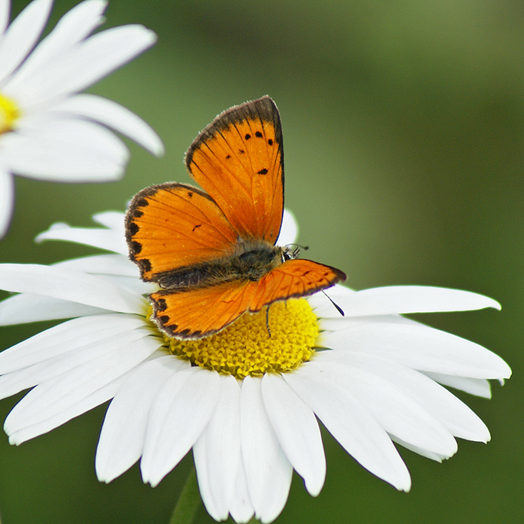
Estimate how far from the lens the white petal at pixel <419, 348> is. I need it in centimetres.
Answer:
9.5
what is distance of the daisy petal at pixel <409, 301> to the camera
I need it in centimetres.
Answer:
10.1
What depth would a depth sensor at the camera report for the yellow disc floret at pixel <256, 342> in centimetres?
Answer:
9.5
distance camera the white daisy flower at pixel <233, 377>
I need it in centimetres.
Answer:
9.2
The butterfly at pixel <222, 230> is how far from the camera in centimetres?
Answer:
10.6
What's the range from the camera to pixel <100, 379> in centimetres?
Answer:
8.8
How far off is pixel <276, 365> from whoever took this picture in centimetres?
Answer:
9.5
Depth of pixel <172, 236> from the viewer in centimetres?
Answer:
10.2
